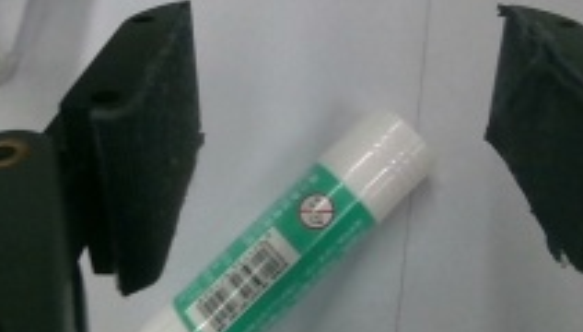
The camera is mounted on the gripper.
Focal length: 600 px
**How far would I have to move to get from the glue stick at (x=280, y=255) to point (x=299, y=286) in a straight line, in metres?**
0.011 metres

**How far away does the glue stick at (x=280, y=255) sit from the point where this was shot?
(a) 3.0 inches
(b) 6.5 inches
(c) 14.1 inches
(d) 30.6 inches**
b

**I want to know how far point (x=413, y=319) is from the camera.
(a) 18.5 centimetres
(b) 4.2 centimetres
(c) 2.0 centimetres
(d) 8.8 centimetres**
a

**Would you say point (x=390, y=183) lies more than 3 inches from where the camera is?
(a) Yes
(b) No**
a

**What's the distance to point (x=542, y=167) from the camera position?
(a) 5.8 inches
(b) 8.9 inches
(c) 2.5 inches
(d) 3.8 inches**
d

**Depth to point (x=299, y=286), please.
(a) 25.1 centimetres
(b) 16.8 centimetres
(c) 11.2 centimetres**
b

